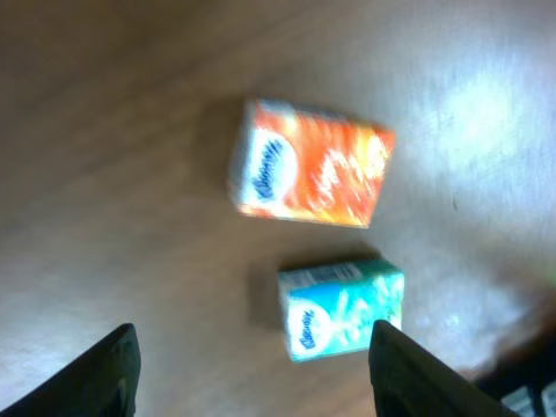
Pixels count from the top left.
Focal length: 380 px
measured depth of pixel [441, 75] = 21.3cm
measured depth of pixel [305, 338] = 22.8cm
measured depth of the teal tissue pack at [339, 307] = 22.5cm
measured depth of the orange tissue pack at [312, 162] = 18.3cm
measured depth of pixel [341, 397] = 30.2cm
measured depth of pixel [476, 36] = 20.9cm
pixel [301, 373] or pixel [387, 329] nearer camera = Pixel [387, 329]
